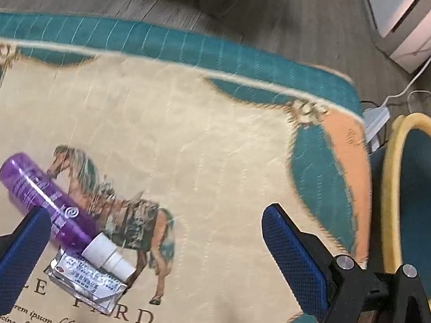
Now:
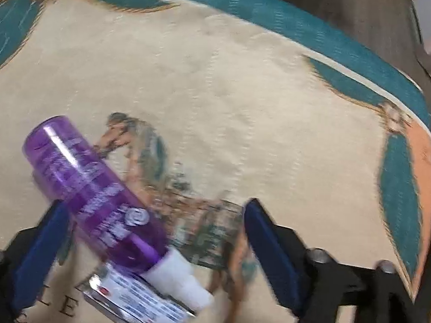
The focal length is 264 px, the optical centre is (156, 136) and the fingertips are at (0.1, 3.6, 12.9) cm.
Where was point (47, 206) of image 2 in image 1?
[22, 217]
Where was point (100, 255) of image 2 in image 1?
[57, 245]
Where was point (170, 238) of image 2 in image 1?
[103, 230]
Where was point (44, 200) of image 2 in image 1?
[19, 213]
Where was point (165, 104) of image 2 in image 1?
[94, 134]
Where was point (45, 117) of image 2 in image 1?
[11, 154]
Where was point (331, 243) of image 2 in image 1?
[243, 226]
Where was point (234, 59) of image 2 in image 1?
[144, 92]
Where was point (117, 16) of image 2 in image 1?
[57, 72]
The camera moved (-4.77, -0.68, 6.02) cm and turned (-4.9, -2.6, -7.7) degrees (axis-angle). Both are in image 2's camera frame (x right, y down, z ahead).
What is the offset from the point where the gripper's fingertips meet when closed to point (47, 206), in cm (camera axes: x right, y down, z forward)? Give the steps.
Same point in image 1: (22, 217)
Lens distortion: too large to triangulate
Depth ~ 14.2 cm
Right of the camera ~ -6.4 cm
Down from the camera ~ 4.1 cm
Offset = (right, down, depth) - fingertips = (-6.4, 4.1, 14.2) - (0.1, 3.6, 12.9) = (-6.5, 0.5, 1.3) cm
Between the fingers? no
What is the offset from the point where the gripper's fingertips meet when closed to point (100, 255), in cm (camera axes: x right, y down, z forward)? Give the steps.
Same point in image 1: (57, 245)
Lens distortion: too large to triangulate
Depth ~ 13.6 cm
Right of the camera ~ -3.2 cm
Down from the camera ~ 6.7 cm
Offset = (right, down, depth) - fingertips = (-3.2, 6.7, 13.6) - (0.1, 3.6, 12.9) = (-3.3, 3.1, 0.7) cm
Between the fingers? no
